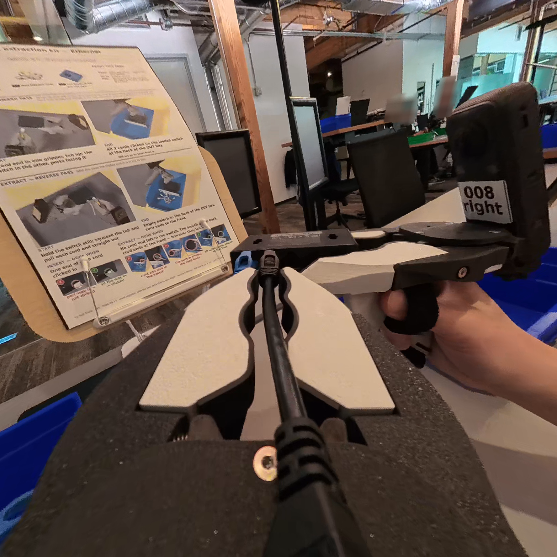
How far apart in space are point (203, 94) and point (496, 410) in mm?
4617

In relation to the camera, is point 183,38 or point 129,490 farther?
point 183,38

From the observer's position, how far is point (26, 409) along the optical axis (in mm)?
407

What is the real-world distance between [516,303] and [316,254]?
447 mm

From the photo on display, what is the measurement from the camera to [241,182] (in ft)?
3.28

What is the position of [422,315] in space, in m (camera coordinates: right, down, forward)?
(0.087, 0.023, 0.156)

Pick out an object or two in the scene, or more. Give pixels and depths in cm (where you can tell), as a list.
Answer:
- instruction board [100,180]: 36.7 cm
- black switch [296,242]: 16.7 cm
- blue plug [242,262]
- black ethernet cord [276,337]
- blue bin [540,294]: 39.0 cm

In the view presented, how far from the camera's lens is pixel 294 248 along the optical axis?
159 millimetres

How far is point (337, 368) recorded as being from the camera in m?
0.07

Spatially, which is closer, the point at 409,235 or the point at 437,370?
the point at 409,235

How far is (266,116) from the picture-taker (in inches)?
198.30

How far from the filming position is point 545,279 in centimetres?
38.1

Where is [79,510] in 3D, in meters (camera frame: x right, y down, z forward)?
(-0.034, 0.039, 0.041)

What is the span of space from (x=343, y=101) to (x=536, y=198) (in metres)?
2.44

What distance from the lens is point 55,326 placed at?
0.33m

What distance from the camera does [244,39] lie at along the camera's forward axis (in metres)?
4.46

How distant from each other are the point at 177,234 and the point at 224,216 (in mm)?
91

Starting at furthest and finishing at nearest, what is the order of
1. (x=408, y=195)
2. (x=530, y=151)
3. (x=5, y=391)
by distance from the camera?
1. (x=5, y=391)
2. (x=408, y=195)
3. (x=530, y=151)
